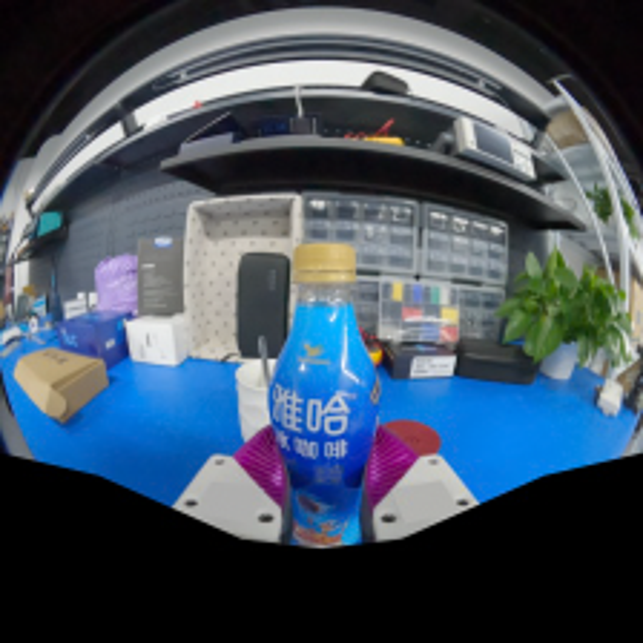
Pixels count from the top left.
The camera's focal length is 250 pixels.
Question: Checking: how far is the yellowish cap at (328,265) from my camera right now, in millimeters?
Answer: 93 mm

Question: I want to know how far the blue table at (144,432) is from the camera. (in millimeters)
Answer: 252 mm

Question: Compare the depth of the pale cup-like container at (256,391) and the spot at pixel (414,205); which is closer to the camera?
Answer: The pale cup-like container at (256,391)

